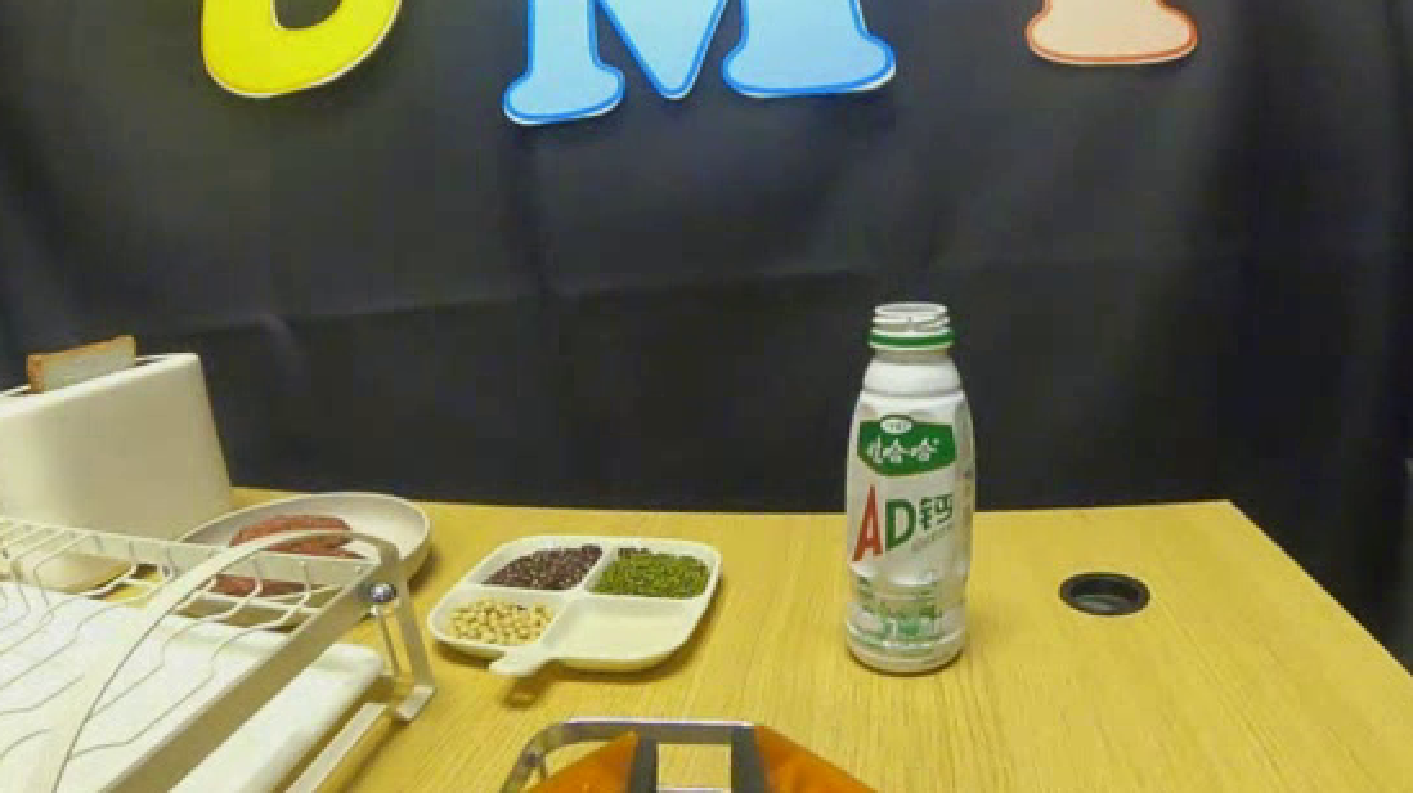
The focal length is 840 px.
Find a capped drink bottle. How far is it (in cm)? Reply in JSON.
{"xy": [909, 490], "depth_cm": 36.7}
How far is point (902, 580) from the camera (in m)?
0.379
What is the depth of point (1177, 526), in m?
0.549
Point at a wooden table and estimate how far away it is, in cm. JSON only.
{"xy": [1249, 789], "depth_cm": 25.3}
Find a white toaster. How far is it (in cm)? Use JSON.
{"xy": [96, 449], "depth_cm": 49.3}
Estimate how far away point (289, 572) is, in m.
0.361
